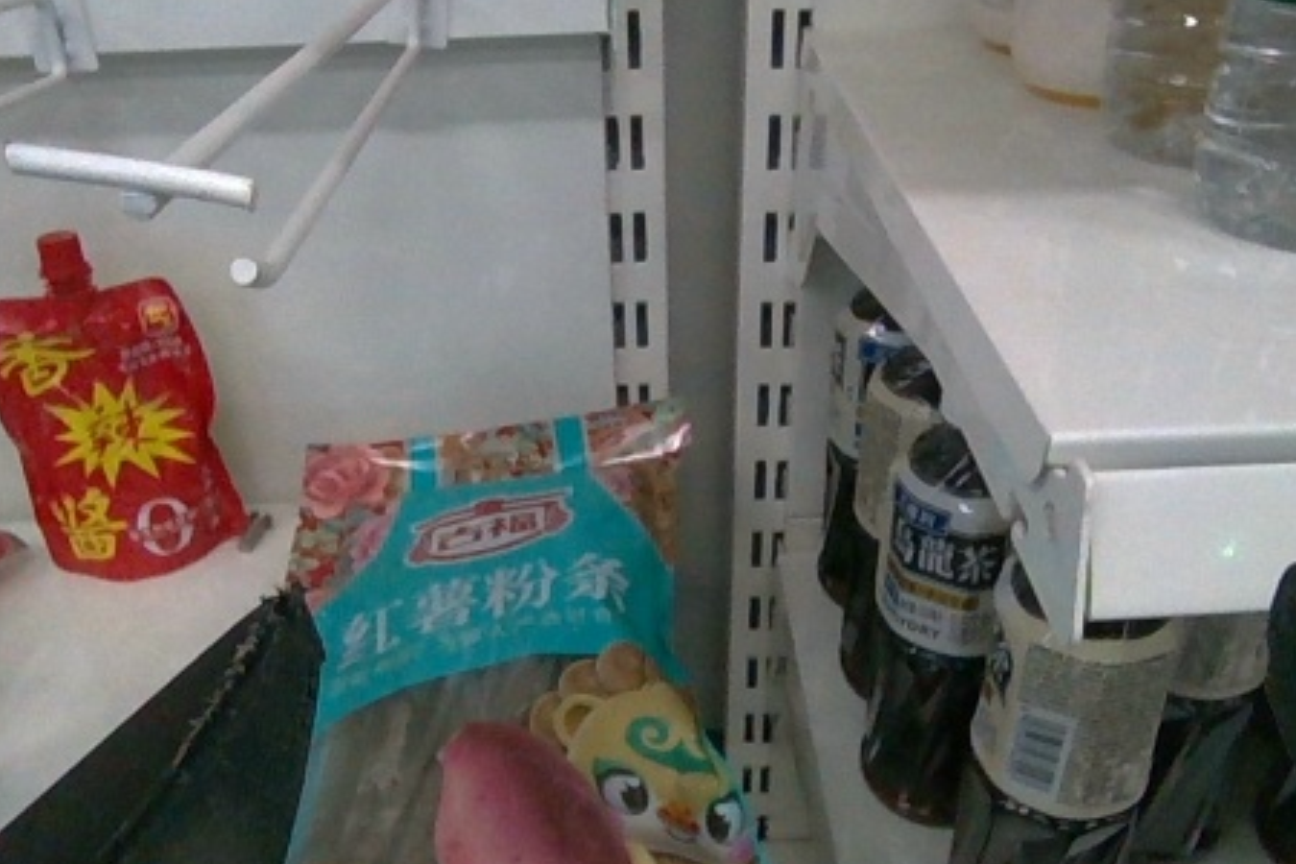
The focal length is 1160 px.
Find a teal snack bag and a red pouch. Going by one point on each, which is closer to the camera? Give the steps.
Teal snack bag: at (528, 790), depth ≈ 39.2 cm
Red pouch: at (113, 424), depth ≈ 53.9 cm
Compare the depths: 39.2 < 53.9
Closer: teal snack bag
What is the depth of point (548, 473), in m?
0.569
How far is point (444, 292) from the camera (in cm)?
57.9
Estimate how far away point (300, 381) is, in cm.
59.2
